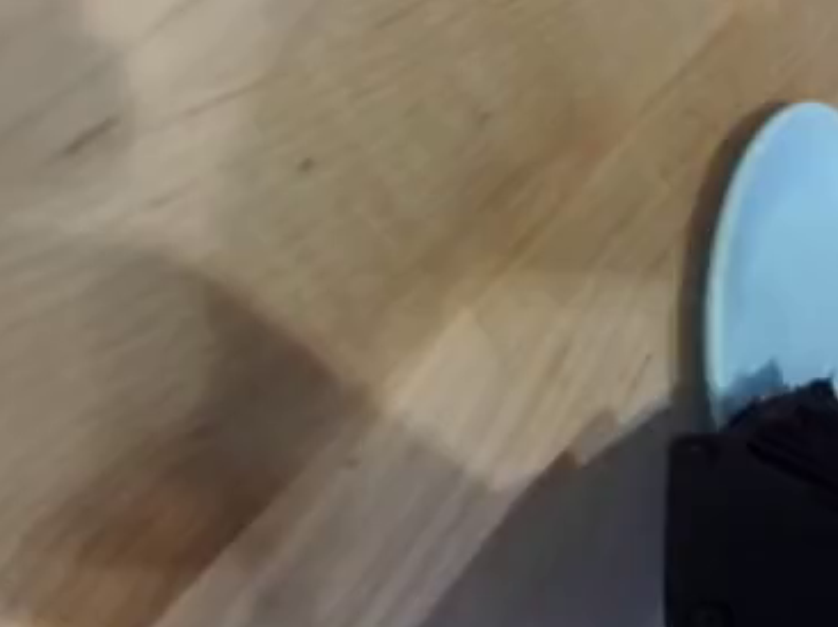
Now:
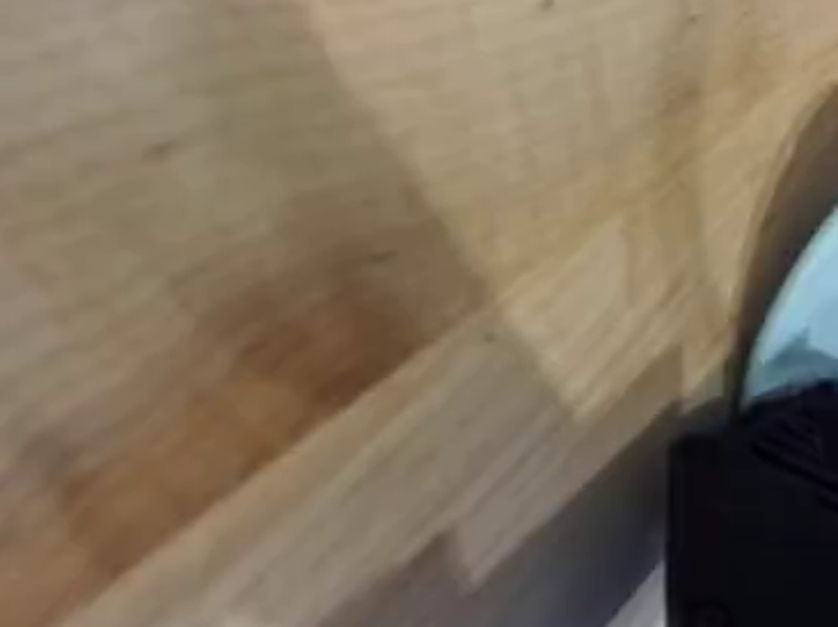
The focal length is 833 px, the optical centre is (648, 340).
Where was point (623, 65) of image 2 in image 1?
[418, 182]
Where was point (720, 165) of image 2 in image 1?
[575, 228]
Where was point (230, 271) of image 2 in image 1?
[40, 493]
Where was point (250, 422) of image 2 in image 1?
[108, 608]
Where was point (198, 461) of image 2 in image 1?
out of view
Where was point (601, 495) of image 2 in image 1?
[543, 561]
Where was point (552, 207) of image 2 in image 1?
[381, 329]
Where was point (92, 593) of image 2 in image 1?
out of view
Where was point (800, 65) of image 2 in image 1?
[642, 106]
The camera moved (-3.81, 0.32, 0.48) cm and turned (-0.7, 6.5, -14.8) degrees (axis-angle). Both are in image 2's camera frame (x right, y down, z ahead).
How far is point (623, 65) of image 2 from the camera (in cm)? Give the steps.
In image 1: (418, 182)
Lens distortion: small
Corrected for the turn = (418, 182) rotated by (0.7, -6.5, 14.8) degrees = (365, 98)
Disparity in x = 365 - 623 = -258 px
Pixels from centre = 365 - 648 = -283 px
Depth = (focal length × move right - pixels from centre × move ahead) / disparity = (833 × (-3.81) - (-283) × 0.48) / (-258) = (-3173.73 - (-135.84)) / (-258) = -3037.89 / (-258) = 11.8 cm
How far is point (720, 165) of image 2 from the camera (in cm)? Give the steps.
In image 1: (575, 228)
Lens distortion: small
Corrected for the turn = (575, 228) rotated by (0.7, -6.5, 14.8) degrees = (512, 189)
Disparity in x = 512 - 720 = -208 px
Pixels from centre = 512 - 648 = -136 px
Depth = (focal length × move right - pixels from centre × move ahead) / disparity = (833 × (-3.81) - (-136) × 0.48) / (-208) = (-3173.73 - (-65.28)) / (-208) = -3108.45 / (-208) = 14.9 cm
